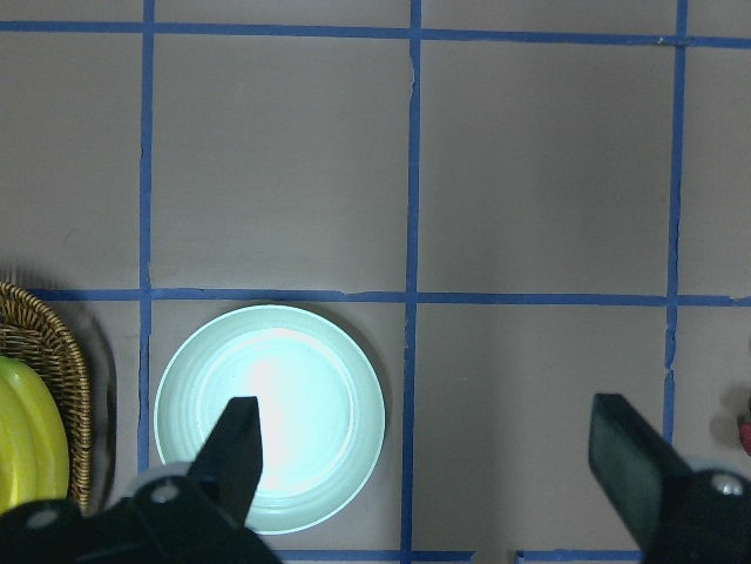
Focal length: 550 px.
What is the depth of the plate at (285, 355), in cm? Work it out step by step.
Actual span: about 19.9 cm
Edge pixels: (183, 344), (365, 481)
Span in pixels = sqrt((365 - 183)^2 + (481 - 344)^2) = 228 px
Distance from the camera = focal length * actual span / span in pixels = 550 * 19.9 / 228 = 48.0 cm
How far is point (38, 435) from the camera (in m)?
0.445
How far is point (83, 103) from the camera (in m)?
0.489
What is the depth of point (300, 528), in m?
0.477
